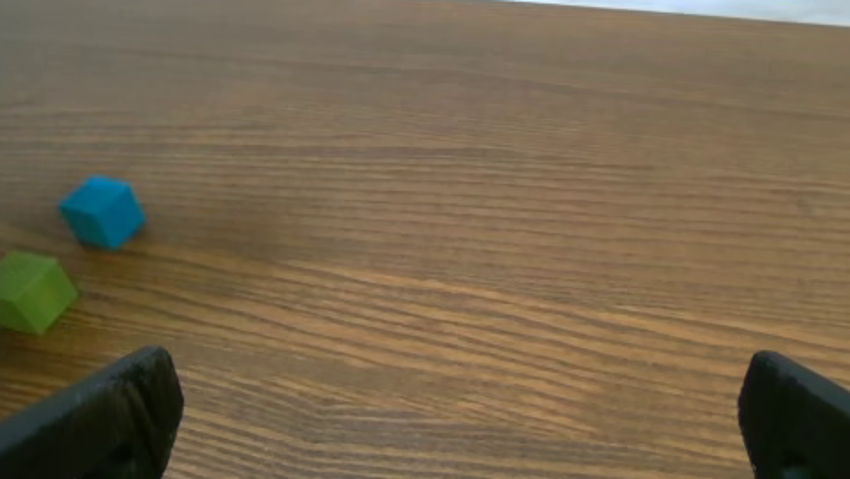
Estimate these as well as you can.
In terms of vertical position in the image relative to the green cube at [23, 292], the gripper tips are further down.
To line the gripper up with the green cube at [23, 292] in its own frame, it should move 19.8 centimeters to the left and 8.5 centimeters down.
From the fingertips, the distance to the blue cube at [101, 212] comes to 27.7 centimeters.
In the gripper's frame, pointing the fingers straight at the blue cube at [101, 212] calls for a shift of 19.0 centimeters to the left and 7.5 centimeters down.
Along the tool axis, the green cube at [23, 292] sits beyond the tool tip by 13.3 centimeters.
